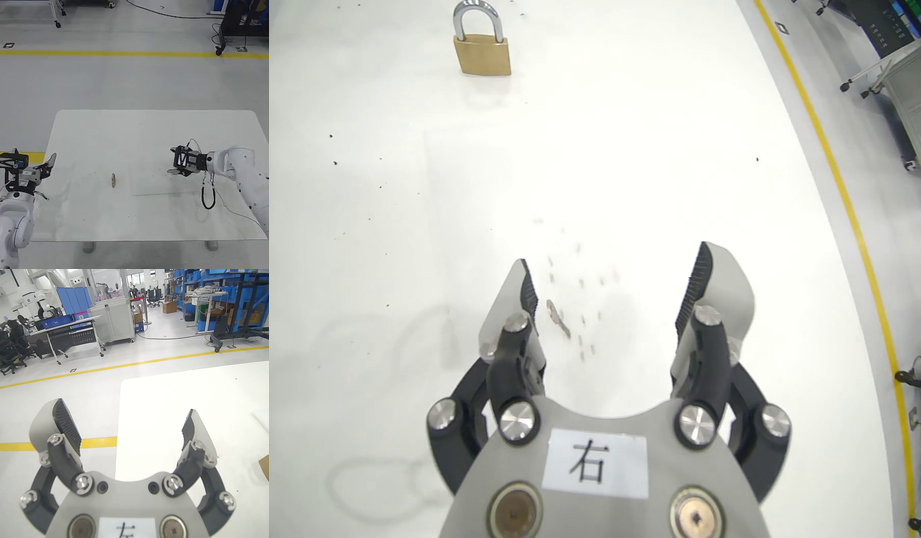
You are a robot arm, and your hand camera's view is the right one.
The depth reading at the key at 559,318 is 7.6 inches.
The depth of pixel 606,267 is 8.4 inches.
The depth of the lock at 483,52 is 8.1 inches.
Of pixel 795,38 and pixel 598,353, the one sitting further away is pixel 795,38.
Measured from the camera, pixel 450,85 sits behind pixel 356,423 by 2.7 inches.
